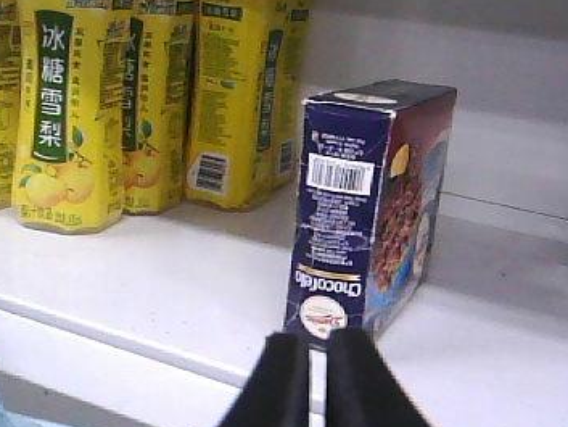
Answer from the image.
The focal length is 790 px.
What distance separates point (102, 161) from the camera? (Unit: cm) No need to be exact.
Point (102, 161) sits about 50 centimeters away.
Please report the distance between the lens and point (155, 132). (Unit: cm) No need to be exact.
Its depth is about 55 centimeters.
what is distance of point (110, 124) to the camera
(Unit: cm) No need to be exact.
51 centimeters from the camera.
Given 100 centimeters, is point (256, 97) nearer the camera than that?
Yes.
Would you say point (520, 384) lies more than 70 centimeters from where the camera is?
No.
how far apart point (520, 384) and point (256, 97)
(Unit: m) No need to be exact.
Roughly 0.29 meters.
